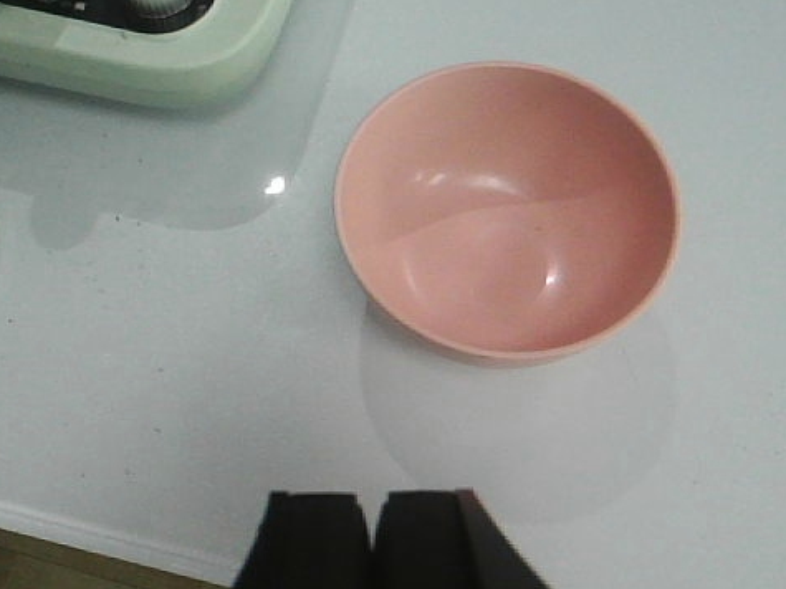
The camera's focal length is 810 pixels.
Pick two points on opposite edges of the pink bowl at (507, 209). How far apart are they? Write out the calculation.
Actual size ≈ 13.1 cm
Opposite edges: (353, 139), (660, 284)
Apparent size = √((660 - 353)² + (284 - 139)²) = 340 px
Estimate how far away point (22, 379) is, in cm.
35.0
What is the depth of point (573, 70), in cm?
41.7
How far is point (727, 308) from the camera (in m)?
0.36
